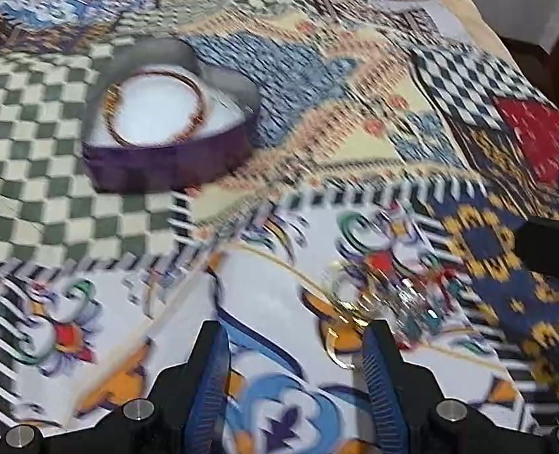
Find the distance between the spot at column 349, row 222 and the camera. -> ~176 millimeters.
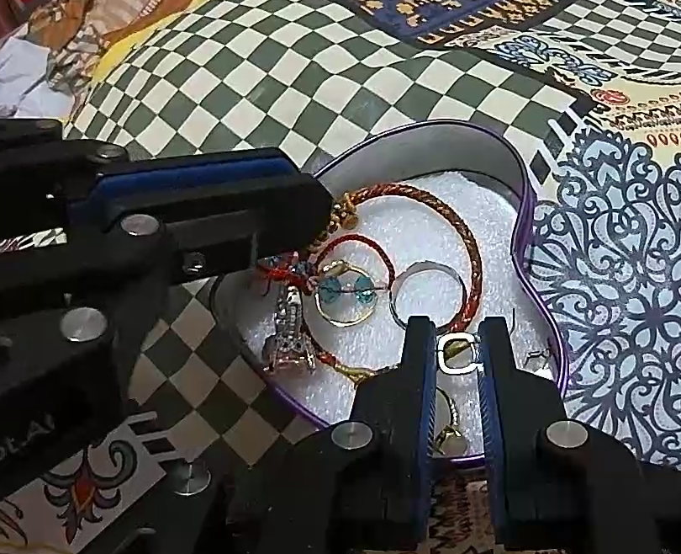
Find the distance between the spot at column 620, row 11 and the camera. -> ~251 millimeters.
